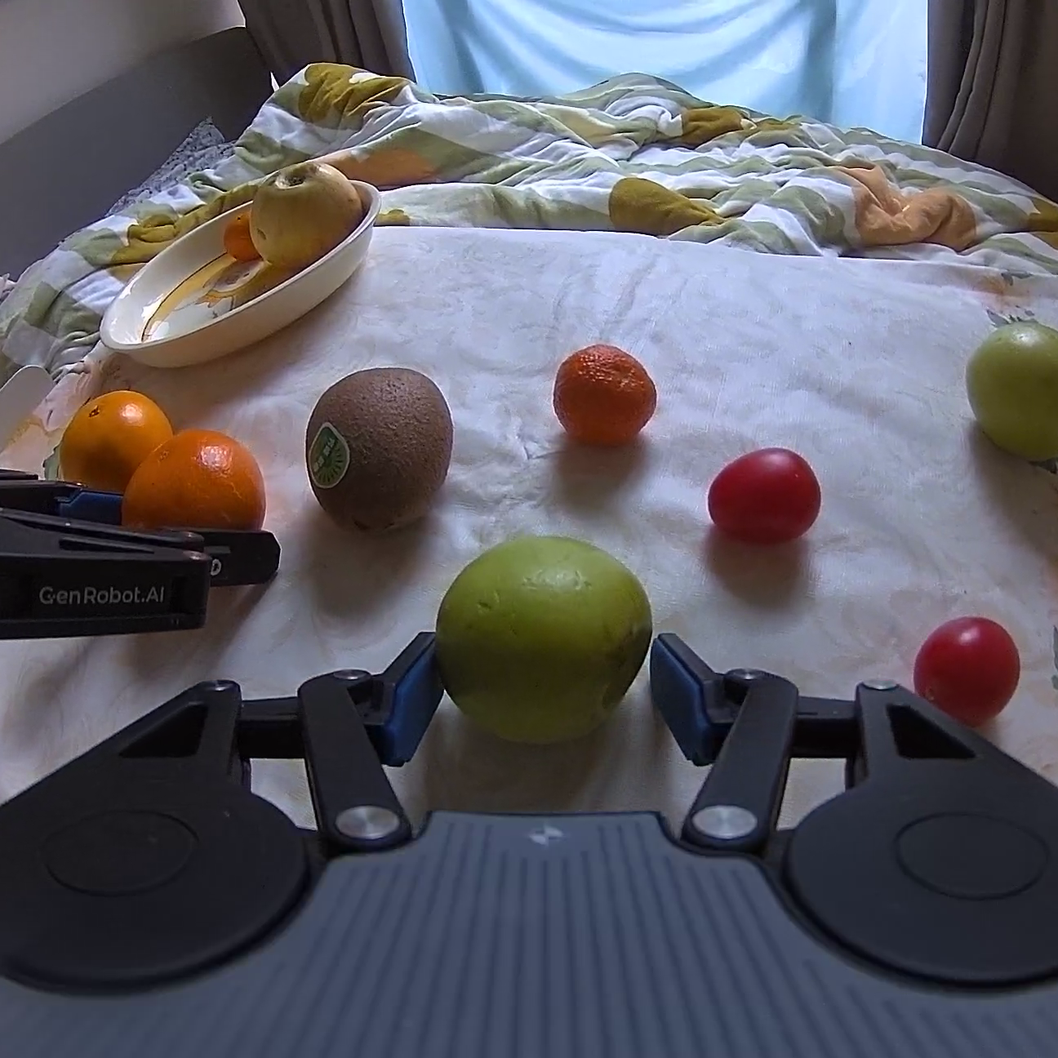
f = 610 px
[request] Relative to the big green fruit @ <542, 628>, does the green apple @ <1027, 377> belong to the foreground or the background of the shot?
[reply] The background.
[request] If a cloth were dragged sideways across the view toward the left, which would be the final one it met, the big green fruit @ <542, 628> or the green apple @ <1027, 377>?
[reply] The big green fruit.
[request] Which fits the blank to make this false, closer to or farther from: 'the big green fruit @ <542, 628> is ___ the camera than the green apple @ <1027, 377>'?
[reply] Farther from.
[request] Would the green apple @ <1027, 377> have a bigger row number than the big green fruit @ <542, 628> in an image array where row 0 is the top?
[reply] No.
[request] Would a block dropped immediately to the image-right of the big green fruit @ <542, 628> crowd the space between the big green fruit @ <542, 628> and the green apple @ <1027, 377>?
[reply] Yes.
